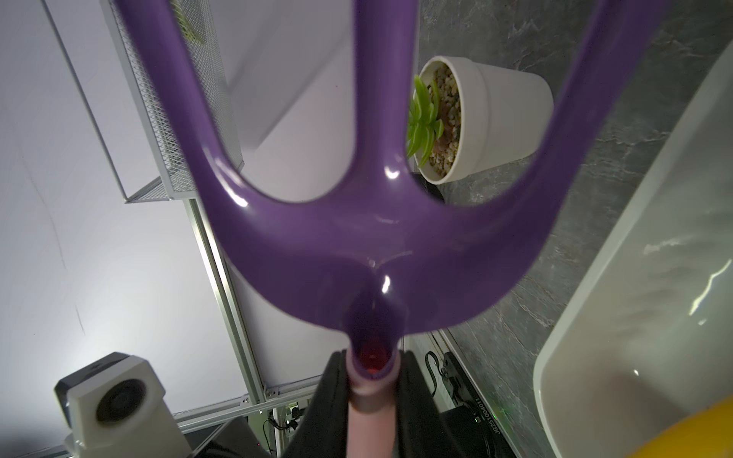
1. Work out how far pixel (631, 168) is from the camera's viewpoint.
I'd say 15.3 centimetres.
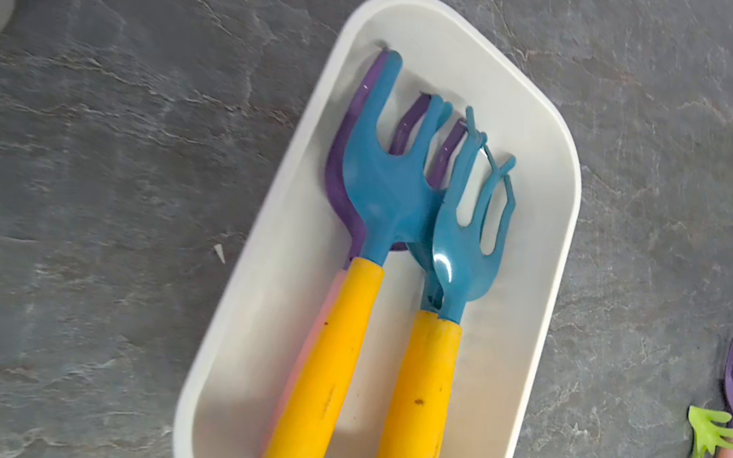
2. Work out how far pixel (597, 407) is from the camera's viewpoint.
I'd say 34.6 centimetres.
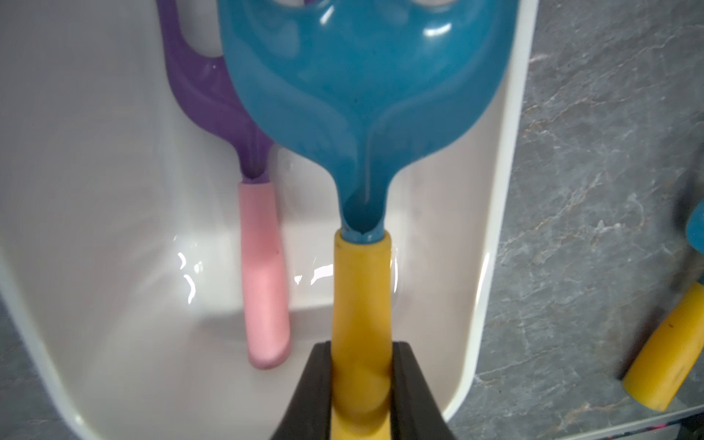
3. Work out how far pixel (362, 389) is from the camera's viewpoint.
I'd say 7.3 centimetres.
